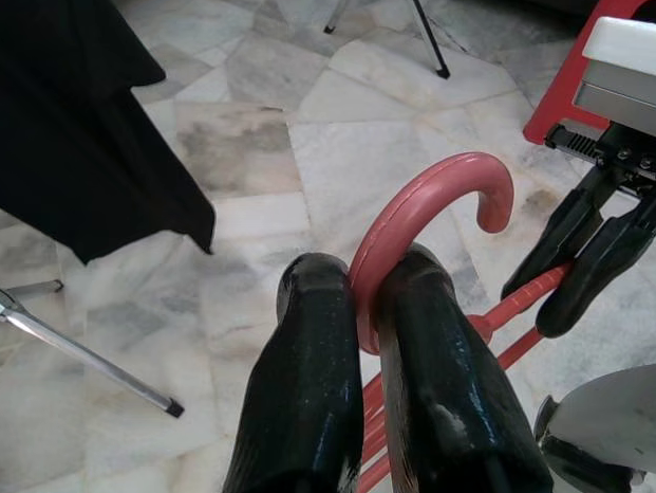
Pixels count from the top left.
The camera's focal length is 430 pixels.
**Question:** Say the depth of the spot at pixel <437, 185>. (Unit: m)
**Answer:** ~0.082 metres

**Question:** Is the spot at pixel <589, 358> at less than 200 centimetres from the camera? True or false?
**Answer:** true

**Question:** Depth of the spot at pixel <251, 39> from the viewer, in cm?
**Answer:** ~131.5 centimetres

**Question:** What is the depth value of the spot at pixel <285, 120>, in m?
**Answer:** ~1.145 metres

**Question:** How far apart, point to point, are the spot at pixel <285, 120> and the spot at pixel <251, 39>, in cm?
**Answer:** ~36.8 centimetres

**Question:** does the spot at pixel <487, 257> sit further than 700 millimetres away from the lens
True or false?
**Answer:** true

